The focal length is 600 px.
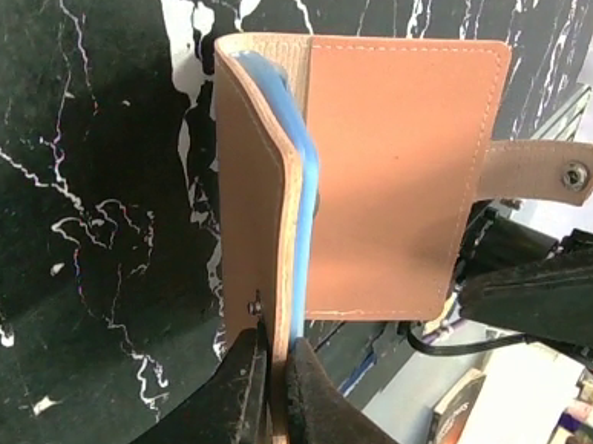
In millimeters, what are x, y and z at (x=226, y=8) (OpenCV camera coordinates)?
(-19, -57, 163)

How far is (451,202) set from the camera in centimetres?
20.0

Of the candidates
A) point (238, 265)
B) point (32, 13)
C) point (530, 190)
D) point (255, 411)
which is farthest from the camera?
point (530, 190)

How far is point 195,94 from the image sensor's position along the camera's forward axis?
16.6 cm

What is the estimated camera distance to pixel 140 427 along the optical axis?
0.206 meters

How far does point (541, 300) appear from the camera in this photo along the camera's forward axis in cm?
17.5

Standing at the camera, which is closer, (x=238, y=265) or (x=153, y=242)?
(x=238, y=265)

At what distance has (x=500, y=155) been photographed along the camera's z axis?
19.8 cm

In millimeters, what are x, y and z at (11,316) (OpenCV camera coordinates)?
(-69, 23, 141)

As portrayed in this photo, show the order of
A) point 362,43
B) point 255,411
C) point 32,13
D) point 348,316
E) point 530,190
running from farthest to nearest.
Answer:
point 348,316
point 530,190
point 362,43
point 32,13
point 255,411

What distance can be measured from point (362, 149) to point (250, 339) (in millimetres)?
79

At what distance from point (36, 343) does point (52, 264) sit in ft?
0.075

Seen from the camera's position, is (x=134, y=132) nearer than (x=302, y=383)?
No

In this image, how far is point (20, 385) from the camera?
0.499 ft

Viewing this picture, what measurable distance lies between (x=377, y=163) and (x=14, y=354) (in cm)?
11.7

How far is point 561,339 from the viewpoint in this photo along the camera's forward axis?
0.189 m

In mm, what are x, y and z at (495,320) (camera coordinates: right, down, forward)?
(61, 30, 183)

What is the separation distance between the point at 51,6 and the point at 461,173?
0.128 m

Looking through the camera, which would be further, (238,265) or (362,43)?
(362,43)

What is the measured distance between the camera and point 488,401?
864 millimetres

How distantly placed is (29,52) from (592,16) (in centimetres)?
55.3

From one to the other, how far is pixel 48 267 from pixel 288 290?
2.63 inches

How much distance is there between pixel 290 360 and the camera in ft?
0.387
